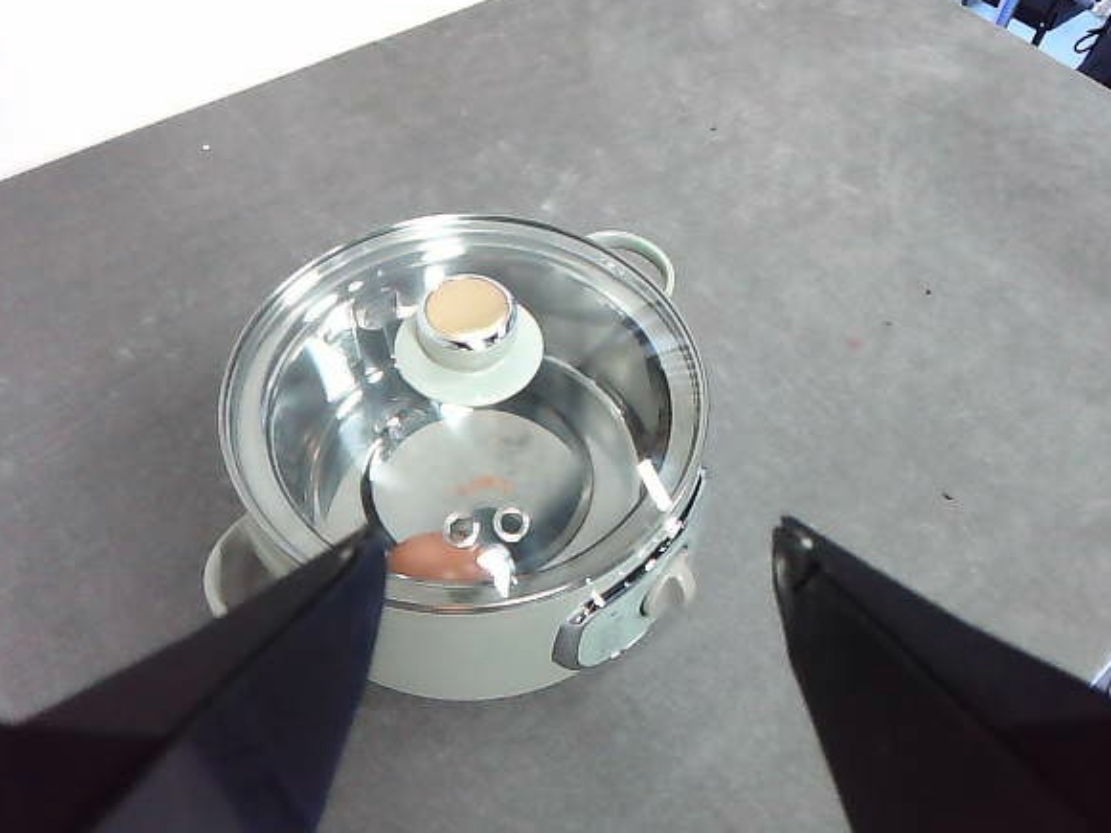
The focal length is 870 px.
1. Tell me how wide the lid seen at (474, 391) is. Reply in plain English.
Roughly 240 mm.
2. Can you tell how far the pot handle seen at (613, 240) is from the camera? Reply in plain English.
The camera is 533 mm from the pot handle seen at (613, 240).
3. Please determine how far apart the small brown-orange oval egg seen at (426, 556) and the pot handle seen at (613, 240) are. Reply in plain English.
My estimate is 225 mm.
